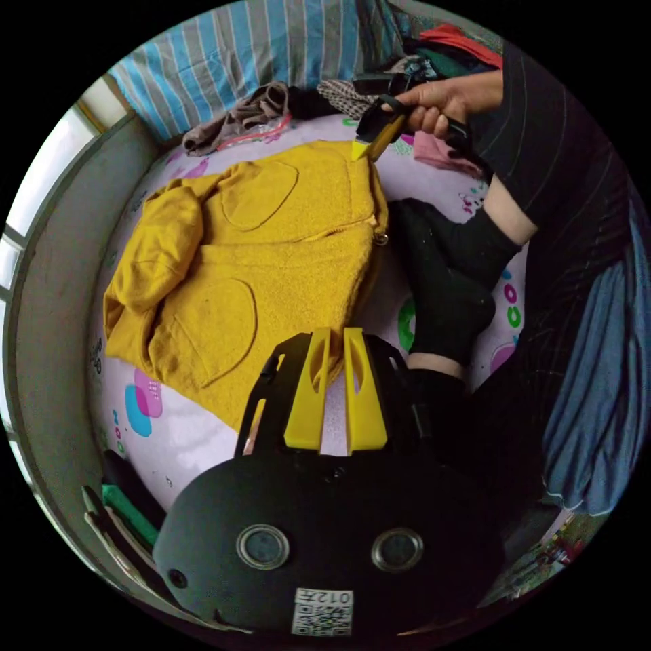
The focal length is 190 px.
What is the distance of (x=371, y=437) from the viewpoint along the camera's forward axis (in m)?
0.06

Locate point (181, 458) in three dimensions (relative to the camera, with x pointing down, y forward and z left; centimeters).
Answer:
(32.8, 33.8, 37.7)

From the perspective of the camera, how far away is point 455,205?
34.5 centimetres

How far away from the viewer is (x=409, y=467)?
1.92 inches

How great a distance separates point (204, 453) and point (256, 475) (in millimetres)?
457

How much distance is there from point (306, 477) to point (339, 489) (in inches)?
0.42

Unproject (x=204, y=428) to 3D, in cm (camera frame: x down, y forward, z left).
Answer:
(21.7, 34.2, 27.5)

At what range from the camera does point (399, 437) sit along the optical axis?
0.208 ft

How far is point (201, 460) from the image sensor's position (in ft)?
1.09

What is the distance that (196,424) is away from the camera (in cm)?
34.5

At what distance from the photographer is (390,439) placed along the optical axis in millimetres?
63

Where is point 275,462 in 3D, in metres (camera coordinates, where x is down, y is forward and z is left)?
(0.041, 0.050, 0.016)

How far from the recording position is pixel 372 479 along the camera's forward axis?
0.05 meters

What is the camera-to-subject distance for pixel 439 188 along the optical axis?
359 mm
